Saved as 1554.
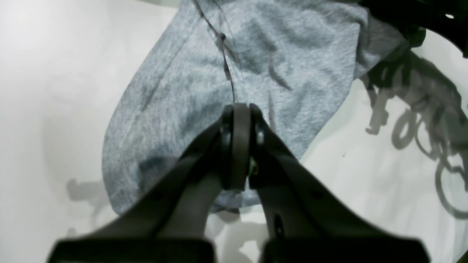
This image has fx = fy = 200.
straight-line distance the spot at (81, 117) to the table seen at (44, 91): 31 millimeters
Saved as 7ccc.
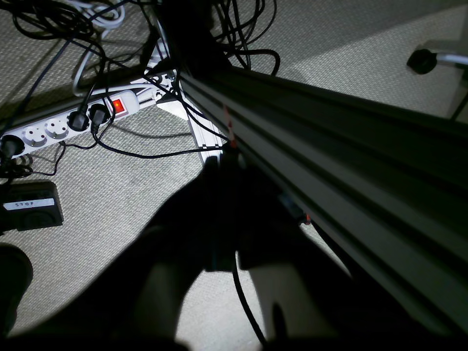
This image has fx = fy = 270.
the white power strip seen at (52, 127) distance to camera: 491 millimeters
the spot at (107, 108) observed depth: 502 millimeters
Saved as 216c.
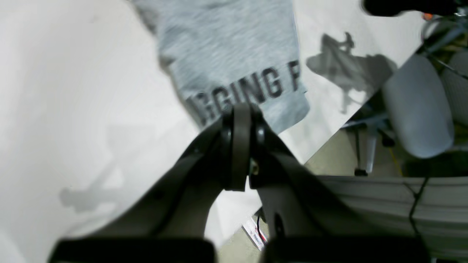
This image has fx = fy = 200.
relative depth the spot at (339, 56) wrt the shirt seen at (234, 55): 107 millimeters
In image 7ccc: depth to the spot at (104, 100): 496 millimeters
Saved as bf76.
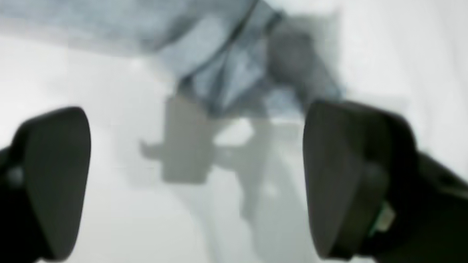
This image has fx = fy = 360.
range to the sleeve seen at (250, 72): 227 millimeters
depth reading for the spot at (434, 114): 223 millimeters
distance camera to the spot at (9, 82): 244 millimeters
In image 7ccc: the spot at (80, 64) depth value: 484 millimeters
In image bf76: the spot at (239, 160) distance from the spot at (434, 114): 119 millimeters
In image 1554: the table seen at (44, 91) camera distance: 138 millimeters
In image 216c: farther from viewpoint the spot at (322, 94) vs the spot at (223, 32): the spot at (322, 94)
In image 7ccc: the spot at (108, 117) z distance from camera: 510 millimeters
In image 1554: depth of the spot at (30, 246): 125 millimeters
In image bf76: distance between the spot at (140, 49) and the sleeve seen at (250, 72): 71 millimeters
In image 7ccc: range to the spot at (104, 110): 503 millimeters
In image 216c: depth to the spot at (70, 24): 209 millimeters
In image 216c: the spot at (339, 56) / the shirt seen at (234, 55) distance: 226 millimeters
